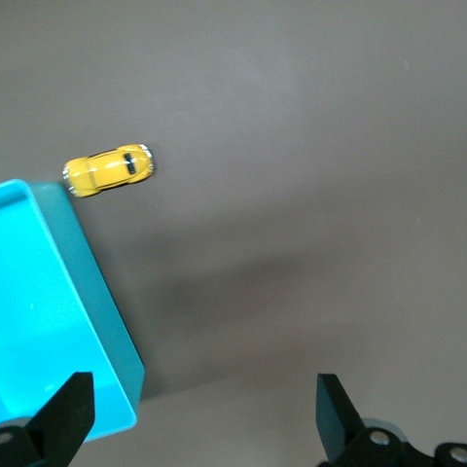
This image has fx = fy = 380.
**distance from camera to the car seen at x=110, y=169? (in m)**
~0.467 meters

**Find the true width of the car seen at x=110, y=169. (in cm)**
~4.4 centimeters

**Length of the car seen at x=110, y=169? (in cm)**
~11.1 centimeters

